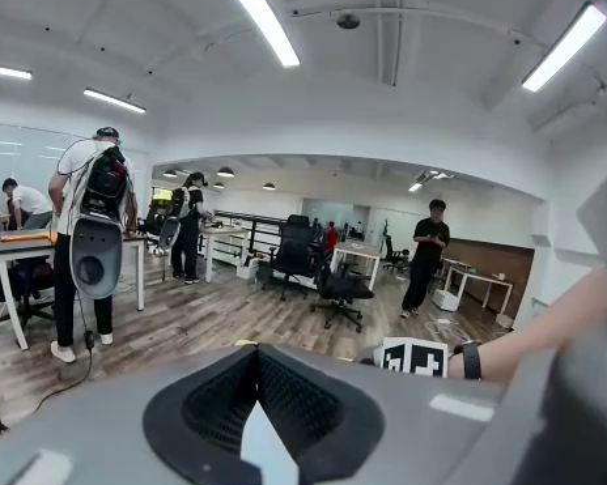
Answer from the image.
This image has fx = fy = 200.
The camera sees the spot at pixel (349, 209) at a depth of 5435 millimetres.
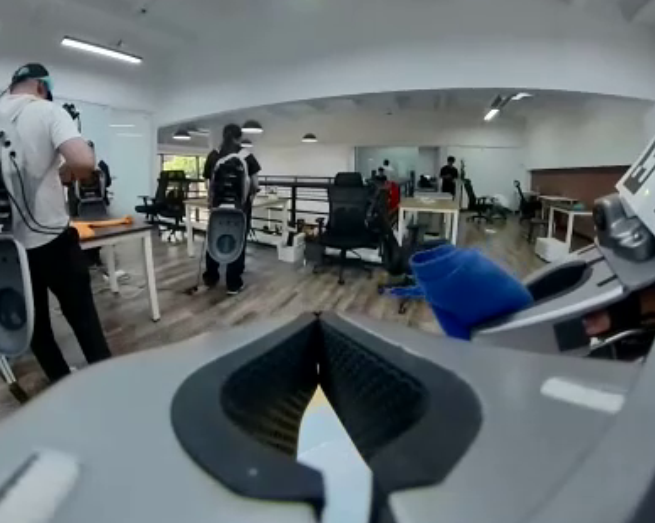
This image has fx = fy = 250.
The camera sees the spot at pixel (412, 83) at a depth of 2406 millimetres.
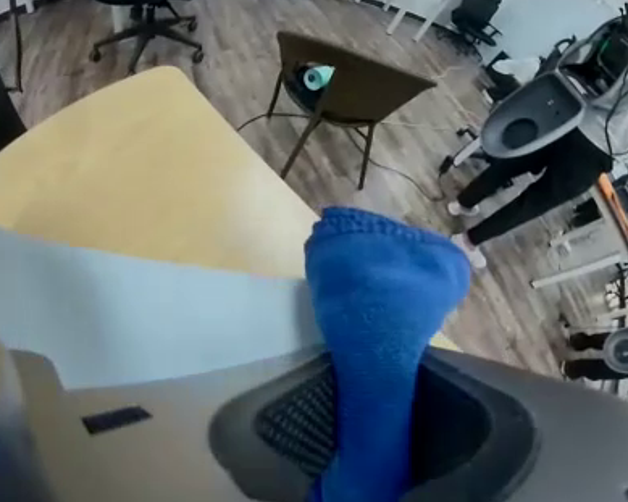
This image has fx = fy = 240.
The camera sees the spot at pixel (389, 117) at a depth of 1481 millimetres.
